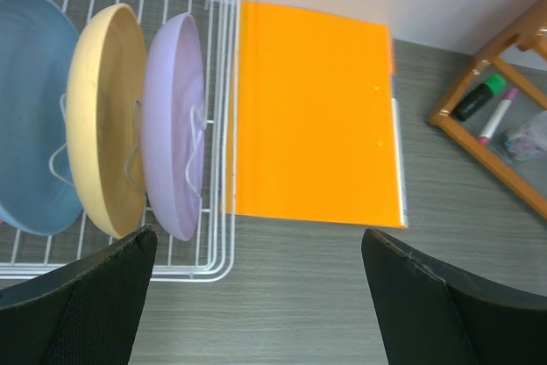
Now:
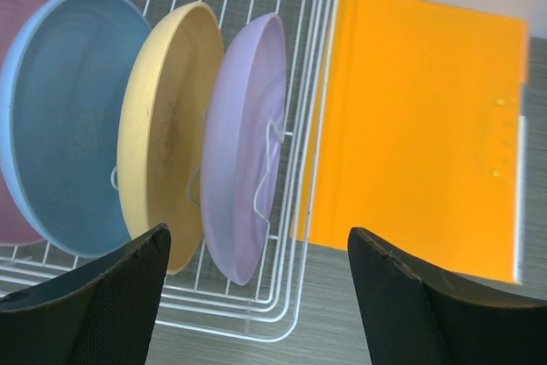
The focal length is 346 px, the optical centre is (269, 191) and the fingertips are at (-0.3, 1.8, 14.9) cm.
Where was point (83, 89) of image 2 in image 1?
[16, 82]
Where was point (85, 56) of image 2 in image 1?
[16, 52]
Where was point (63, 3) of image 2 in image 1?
out of view
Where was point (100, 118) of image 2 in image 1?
[32, 109]
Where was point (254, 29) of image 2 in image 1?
[172, 28]
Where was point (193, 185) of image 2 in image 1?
[129, 166]
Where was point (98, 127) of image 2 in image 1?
[32, 118]
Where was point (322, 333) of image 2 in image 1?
[257, 290]
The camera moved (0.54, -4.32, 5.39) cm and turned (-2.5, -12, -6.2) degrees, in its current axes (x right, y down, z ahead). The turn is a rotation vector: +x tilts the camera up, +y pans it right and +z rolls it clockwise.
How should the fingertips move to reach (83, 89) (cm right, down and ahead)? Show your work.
Match in image 1: (16, 82)
Lens distortion: small
Corrected for the turn = (16, 82) rotated by (2.5, 12, 6.2) degrees = (123, 58)
Parallax in x = 123 − 83 = 40 px
Pixels from centre = 123 − 269 = -146 px
Depth = (focal length × move right − pixels from centre × move ahead) ÷ parallax = (346 × 0.54 − (-146) × 5.39) ÷ 40 = (186.84 − (-786.94)) ÷ 40 = 973.78 ÷ 40 = 24.3 cm
Right of the camera ≈ -13.2 cm
Down from the camera ≈ -7.3 cm
Offset = (right, down, depth) − fingertips = (-13.2, -7.3, 24.3) − (-0.3, 1.8, 14.9) = (-12.9, -9.1, 9.4) cm
Between the fingers? no
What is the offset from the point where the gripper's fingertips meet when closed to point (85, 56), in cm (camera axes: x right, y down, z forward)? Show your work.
Match in image 1: (16, 52)
Lens distortion: small
Corrected for the turn = (16, 52) rotated by (2.5, 12, 6.2) degrees = (125, 31)
Parallax in x = 125 − 85 = 40 px
Pixels from centre = 125 − 269 = -144 px
Depth = (focal length × move right − pixels from centre × move ahead) ÷ parallax = (346 × 0.54 − (-144) × 5.39) ÷ 40 = (186.84 − (-776.16)) ÷ 40 = 963 ÷ 40 = 24.1 cm
Right of the camera ≈ -13.0 cm
Down from the camera ≈ -9.5 cm
Offset = (right, down, depth) − fingertips = (-13.0, -9.5, 24.1) − (-0.3, 1.8, 14.9) = (-12.7, -11.3, 9.2) cm
Between the fingers? no
